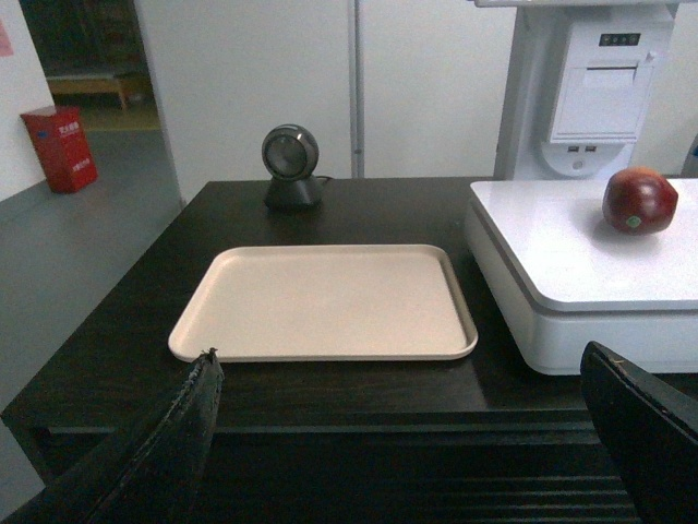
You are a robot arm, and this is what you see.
depth order the mango at (640, 201) vs the point at (627, 40) - farther: the point at (627, 40)
farther of the point at (466, 390) and the point at (250, 264): the point at (250, 264)
estimated depth of the point at (504, 324): 45.4 centimeters
the point at (103, 414) observed depth: 37.1 centimeters
excess range of the point at (345, 249) relative to the point at (374, 342): 16.6 centimeters
the point at (504, 324)–the point at (466, 390) distance: 10.3 centimeters
the mango at (640, 201) distance from the point at (250, 264): 44.7 centimeters
